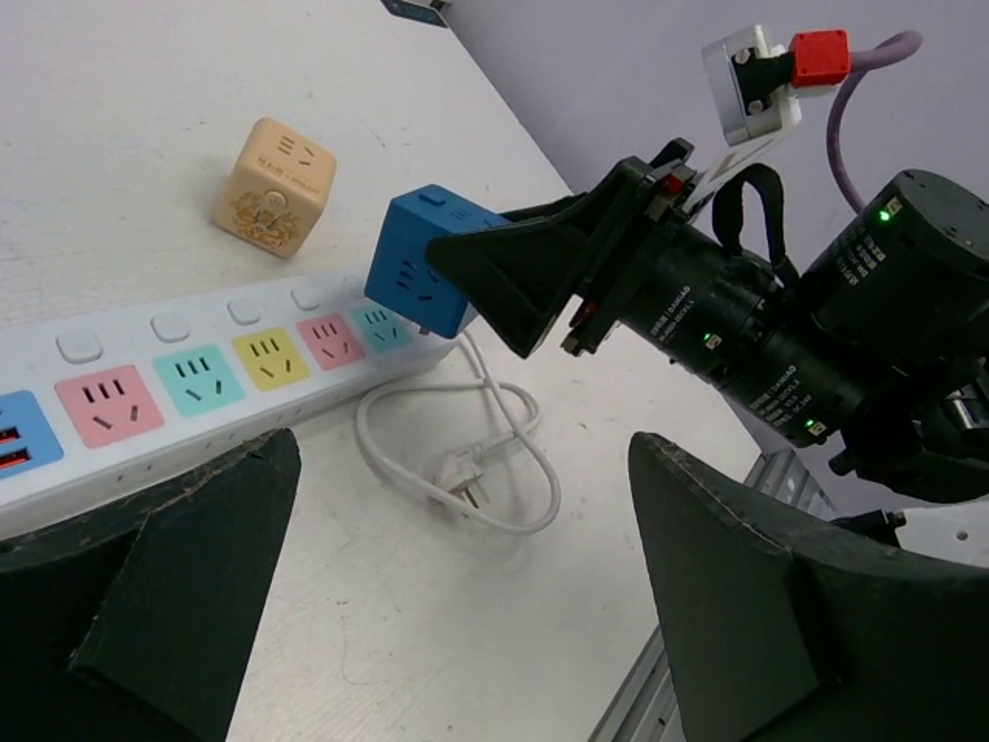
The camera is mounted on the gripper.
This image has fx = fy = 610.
Question: Sweeping your gaze from the left side of the picture, which of the power strip near 121,398 or the blue cube plug near 404,285 would you notice earlier?
Options: the power strip | the blue cube plug
Answer: the power strip

Question: From the camera's spot, on which side of the blue cube plug near 404,285 should I tell someone to look for the power strip near 121,398, right or left?
Options: right | left
Answer: left

